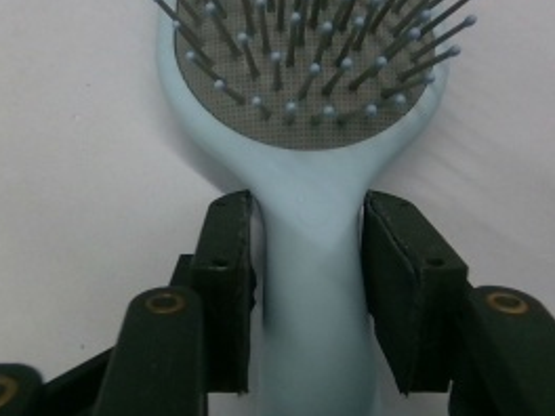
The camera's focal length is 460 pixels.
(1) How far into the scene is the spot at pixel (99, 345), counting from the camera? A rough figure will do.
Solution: The camera is 11 cm from the spot at pixel (99, 345).
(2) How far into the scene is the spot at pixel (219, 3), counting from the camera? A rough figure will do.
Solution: The camera is 9 cm from the spot at pixel (219, 3).
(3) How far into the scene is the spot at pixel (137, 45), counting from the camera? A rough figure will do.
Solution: The camera is 13 cm from the spot at pixel (137, 45).
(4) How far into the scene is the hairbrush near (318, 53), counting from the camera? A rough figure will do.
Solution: The camera is 9 cm from the hairbrush near (318, 53).
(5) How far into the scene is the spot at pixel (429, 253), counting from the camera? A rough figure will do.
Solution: The camera is 7 cm from the spot at pixel (429, 253).
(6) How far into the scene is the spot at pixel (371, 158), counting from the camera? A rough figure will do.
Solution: The camera is 9 cm from the spot at pixel (371, 158).
